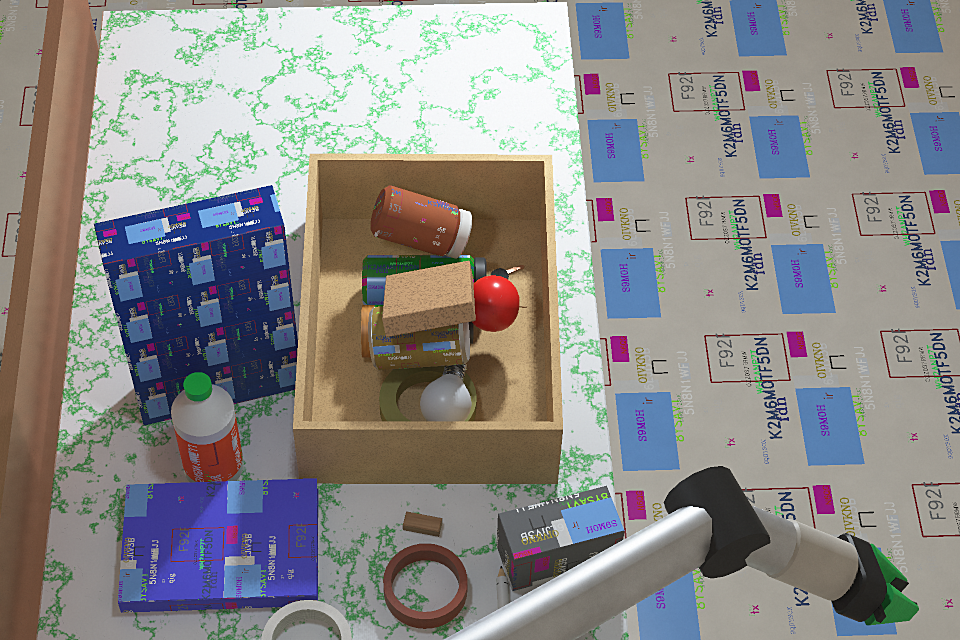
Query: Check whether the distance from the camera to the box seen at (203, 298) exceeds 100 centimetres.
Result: yes
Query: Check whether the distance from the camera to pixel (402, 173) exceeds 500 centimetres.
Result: no
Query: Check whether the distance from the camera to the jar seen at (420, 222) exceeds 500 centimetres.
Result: no
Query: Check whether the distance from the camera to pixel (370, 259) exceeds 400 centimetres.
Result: no
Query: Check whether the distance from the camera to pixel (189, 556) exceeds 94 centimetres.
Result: yes
